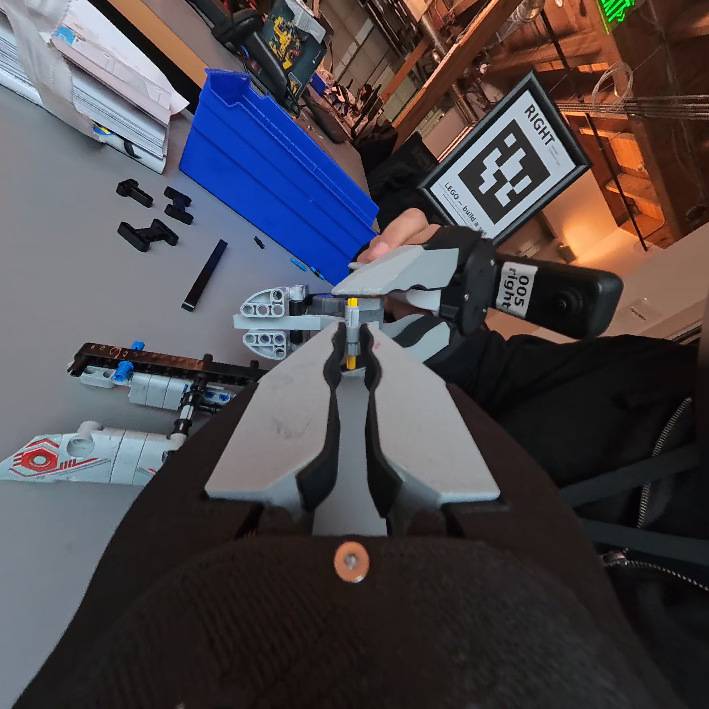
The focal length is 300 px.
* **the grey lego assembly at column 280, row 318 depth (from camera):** 0.159 meters.
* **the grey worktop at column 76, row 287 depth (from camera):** 0.178 meters.
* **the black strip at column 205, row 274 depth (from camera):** 0.256 meters.
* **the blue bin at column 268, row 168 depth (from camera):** 0.340 meters.
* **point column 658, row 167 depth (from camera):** 3.443 meters.
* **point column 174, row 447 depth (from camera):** 0.127 meters.
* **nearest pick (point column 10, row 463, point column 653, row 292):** Point column 10, row 463.
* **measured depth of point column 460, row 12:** 4.641 meters.
